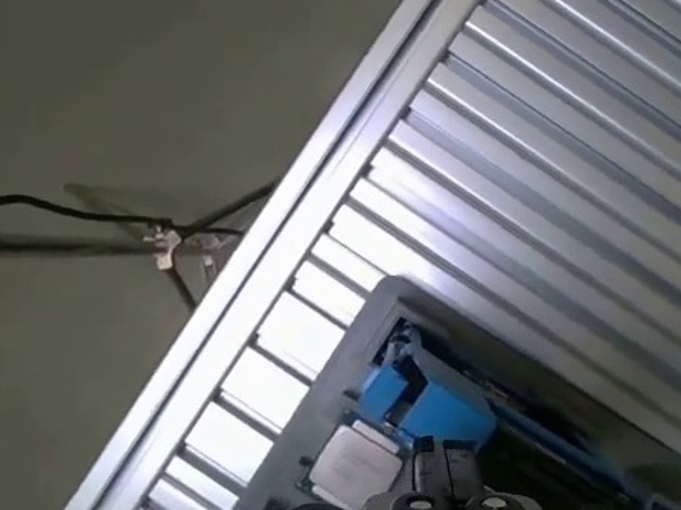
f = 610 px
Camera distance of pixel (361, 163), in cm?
35.0 cm
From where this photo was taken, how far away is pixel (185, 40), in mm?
1179 mm
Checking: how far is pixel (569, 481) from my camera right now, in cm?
18.9 cm
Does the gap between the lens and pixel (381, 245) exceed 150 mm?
Yes
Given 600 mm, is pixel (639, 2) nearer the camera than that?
Yes
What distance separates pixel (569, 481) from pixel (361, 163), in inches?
8.4 in
